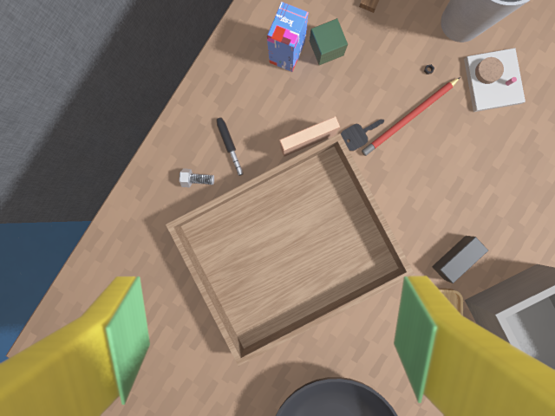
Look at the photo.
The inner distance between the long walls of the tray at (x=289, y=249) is 159 millimeters.
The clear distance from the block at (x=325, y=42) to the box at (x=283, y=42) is 5 millimeters.
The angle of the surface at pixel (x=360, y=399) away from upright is 58 degrees.
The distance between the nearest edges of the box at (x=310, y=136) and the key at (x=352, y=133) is 7 millimeters.
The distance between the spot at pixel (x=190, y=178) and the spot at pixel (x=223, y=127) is 69 millimeters.
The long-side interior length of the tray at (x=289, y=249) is 201 millimeters.
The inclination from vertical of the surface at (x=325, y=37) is 90 degrees.
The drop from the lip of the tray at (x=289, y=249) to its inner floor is 30 millimeters.
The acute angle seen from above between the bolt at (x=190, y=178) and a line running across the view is 4 degrees.
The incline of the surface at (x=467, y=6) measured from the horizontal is 84 degrees.
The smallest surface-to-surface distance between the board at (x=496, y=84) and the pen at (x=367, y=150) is 10 millimeters.
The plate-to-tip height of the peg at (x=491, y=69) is 9 millimeters.
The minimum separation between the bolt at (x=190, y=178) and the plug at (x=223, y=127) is 26 millimeters.
